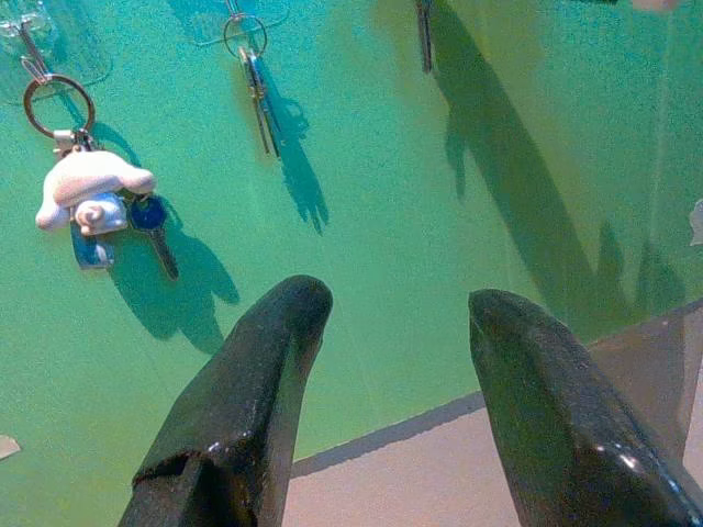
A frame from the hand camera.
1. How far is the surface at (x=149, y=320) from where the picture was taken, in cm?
Close to 26.4 cm.
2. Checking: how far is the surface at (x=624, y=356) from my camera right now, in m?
Maybe 0.387 m.
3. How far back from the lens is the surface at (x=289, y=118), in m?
Around 0.236 m.
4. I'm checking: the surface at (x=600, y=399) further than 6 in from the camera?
No
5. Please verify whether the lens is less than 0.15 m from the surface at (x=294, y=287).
Yes
